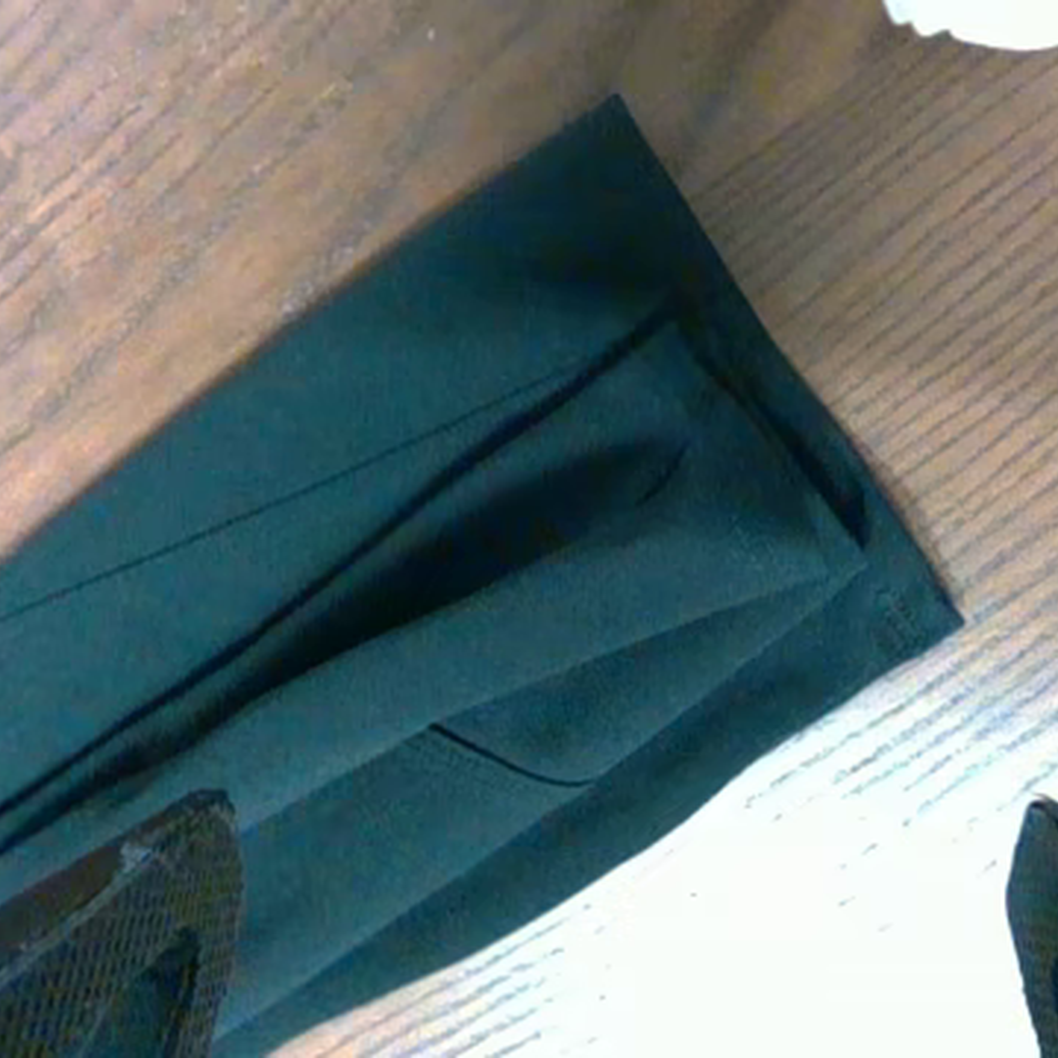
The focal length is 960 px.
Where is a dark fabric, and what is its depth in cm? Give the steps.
Location: (501, 562)
Opposite edges: (100, 482), (440, 965)
Size in the image = sqrt((440 - 100)^2 + (965 - 482)^2) = 591 px
Actual size ≈ 13.8 cm
Distance = focal length * actual size / size in the image = 960 * 13.8 / 591 = 22.4 cm
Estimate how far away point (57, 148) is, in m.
0.22
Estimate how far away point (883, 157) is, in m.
0.19
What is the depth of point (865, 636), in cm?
19.4
